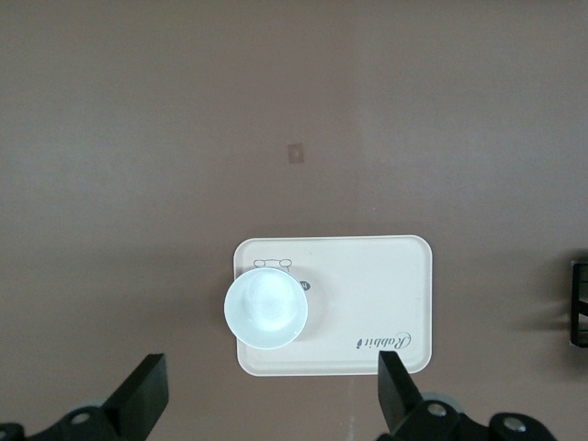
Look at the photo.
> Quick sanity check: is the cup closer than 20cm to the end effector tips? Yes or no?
No
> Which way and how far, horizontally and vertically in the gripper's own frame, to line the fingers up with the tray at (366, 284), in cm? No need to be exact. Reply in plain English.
Move the gripper 12cm to the right and 7cm down.
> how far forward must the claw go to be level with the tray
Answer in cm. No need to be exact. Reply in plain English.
Estimated 39cm.
